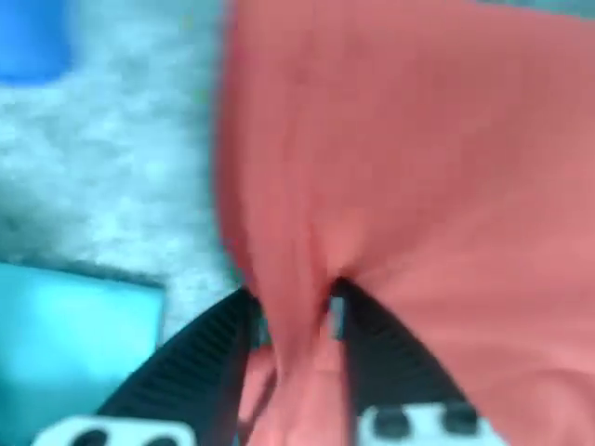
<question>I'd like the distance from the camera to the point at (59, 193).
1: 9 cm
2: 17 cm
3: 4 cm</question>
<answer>1</answer>
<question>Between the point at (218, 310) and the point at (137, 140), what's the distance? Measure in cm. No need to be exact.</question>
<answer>5 cm.</answer>
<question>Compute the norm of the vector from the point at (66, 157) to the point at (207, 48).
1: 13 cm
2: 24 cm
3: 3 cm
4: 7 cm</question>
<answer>3</answer>
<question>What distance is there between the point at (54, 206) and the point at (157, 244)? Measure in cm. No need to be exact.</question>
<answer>2 cm.</answer>
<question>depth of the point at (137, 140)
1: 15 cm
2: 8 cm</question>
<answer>2</answer>
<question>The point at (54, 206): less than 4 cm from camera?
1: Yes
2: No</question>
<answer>2</answer>
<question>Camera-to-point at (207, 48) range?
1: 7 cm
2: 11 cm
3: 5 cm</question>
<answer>1</answer>
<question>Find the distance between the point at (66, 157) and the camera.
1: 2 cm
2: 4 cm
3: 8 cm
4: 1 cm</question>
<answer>3</answer>
